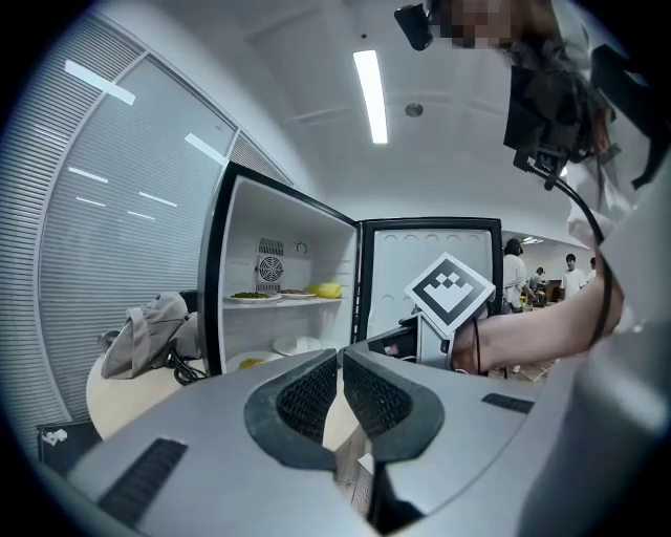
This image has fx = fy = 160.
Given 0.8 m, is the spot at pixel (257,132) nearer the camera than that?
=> No
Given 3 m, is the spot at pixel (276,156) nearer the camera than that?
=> Yes
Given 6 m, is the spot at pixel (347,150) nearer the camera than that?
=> Yes
